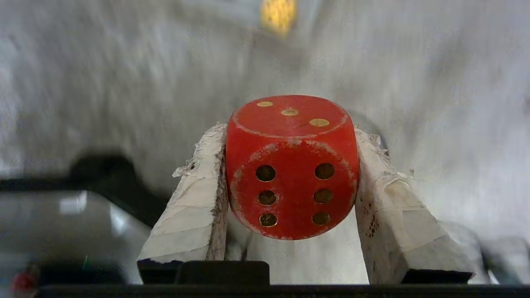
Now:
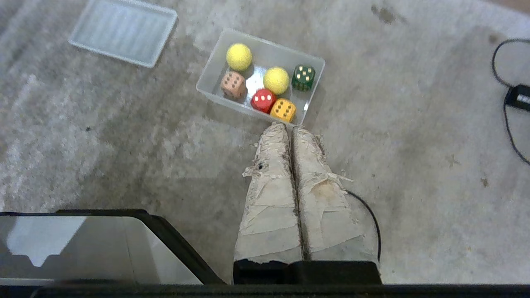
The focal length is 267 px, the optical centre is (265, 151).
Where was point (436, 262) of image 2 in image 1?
[443, 188]
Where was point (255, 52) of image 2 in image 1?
out of view
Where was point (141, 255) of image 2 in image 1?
[110, 229]
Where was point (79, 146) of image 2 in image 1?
[12, 64]
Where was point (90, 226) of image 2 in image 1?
[36, 200]
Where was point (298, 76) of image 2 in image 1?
out of view
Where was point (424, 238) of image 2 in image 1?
[437, 165]
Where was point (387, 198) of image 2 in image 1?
[404, 121]
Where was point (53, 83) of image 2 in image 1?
out of view
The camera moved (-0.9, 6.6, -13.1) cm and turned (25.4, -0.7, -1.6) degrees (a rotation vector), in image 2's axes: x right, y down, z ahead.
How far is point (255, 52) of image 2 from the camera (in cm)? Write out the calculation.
Same point in image 1: out of view, so can't triangulate
Depth ≈ 67.4 cm
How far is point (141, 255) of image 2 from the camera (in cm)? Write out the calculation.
Same point in image 1: (110, 229)
Lens distortion: small
Corrected for the turn = (110, 229) rotated by (-25.4, 0.7, 1.6) degrees = (68, 381)
Parallax in y = 381 − 255 = 126 px
Pixels from centre = 381 − 151 = 230 px
Depth = (focal length × move down − pixels from centre × move ahead) ÷ parallax = (267 × 6.6 − 230 × (-13.1)) ÷ 126 = (1762.2 − (-3013)) ÷ 126 = 4775.2 ÷ 126 = 37.9 cm
